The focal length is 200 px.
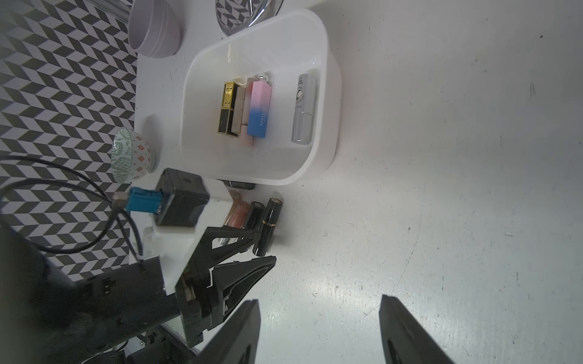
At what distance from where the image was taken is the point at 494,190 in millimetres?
169

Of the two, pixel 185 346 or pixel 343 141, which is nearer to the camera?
pixel 343 141

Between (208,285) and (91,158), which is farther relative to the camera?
(91,158)

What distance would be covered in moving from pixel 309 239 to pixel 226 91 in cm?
25.0

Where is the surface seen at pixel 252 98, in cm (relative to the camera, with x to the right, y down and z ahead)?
(-7.7, -12.3, 29.0)

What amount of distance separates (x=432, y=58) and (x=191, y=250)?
270mm

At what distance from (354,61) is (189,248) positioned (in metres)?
0.247

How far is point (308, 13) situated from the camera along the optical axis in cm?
19.3

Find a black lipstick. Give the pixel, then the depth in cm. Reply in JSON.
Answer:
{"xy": [270, 220], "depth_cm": 27.7}

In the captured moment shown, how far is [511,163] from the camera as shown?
0.538 feet

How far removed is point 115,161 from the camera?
462 mm

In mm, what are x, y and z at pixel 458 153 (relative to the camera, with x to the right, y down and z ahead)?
(135, -31, 182)

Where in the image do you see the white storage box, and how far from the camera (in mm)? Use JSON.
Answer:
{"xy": [327, 63], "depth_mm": 187}

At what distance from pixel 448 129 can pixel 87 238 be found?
79.6 cm

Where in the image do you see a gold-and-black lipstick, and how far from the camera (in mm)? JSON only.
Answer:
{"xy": [227, 107], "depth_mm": 316}

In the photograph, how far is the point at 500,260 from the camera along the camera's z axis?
166 mm

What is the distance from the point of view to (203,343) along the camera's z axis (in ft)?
1.192

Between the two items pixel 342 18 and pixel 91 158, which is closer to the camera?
pixel 342 18

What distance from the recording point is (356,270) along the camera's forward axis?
22.8cm

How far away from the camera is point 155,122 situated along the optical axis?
1.607ft
